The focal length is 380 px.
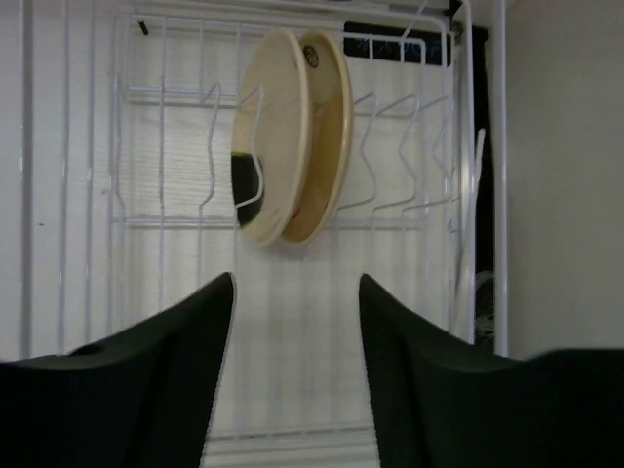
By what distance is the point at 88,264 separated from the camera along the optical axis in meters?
0.329

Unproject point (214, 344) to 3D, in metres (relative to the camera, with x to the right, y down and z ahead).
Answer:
(-0.031, 0.034, 0.122)

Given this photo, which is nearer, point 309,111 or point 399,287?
point 309,111

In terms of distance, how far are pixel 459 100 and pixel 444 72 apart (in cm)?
3.2

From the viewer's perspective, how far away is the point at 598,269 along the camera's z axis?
0.950ft

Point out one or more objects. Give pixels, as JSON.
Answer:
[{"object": "white wire dish rack", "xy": [157, 195]}]

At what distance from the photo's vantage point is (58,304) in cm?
32.7

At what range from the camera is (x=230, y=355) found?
348 millimetres

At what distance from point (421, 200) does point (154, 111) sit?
0.263 meters

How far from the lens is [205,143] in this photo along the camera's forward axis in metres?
0.346

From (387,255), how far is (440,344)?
0.293 meters

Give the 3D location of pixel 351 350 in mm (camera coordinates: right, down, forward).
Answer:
(37, 106, 364)

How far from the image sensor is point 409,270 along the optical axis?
0.373 metres

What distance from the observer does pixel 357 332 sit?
36.5 cm

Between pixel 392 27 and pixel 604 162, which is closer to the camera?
pixel 604 162

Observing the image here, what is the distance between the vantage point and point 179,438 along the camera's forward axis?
0.299 feet

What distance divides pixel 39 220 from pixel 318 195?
25.2cm
